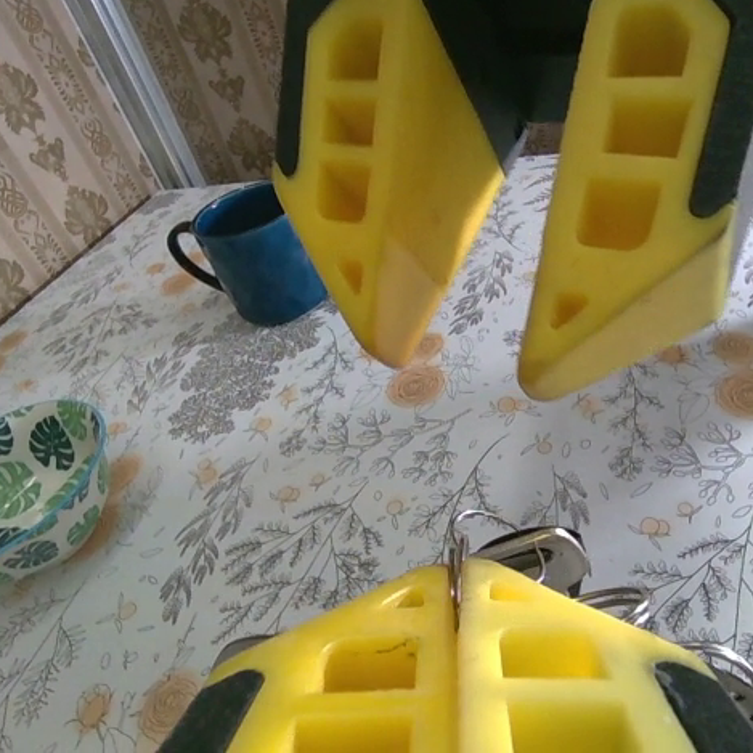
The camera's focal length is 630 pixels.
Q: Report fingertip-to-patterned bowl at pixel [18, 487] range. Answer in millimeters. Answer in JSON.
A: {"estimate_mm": 402}
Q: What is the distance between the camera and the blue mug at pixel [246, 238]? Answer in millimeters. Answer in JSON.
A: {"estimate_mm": 442}
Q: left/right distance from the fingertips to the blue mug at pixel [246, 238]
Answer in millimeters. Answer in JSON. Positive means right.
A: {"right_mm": -145}
